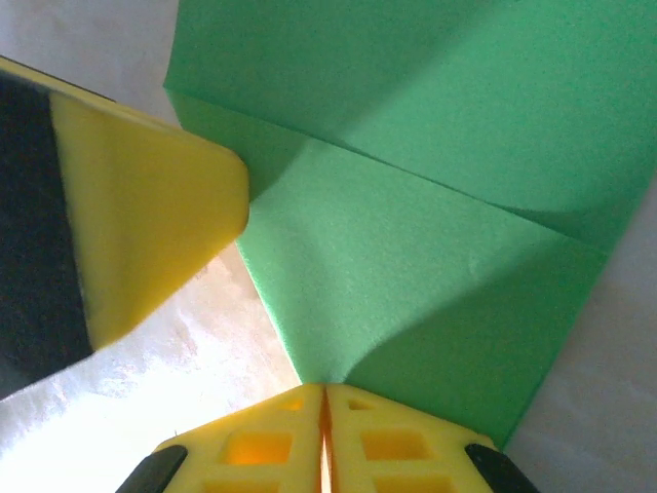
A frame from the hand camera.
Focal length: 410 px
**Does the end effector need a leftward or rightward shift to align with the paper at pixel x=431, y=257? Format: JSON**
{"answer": "right"}

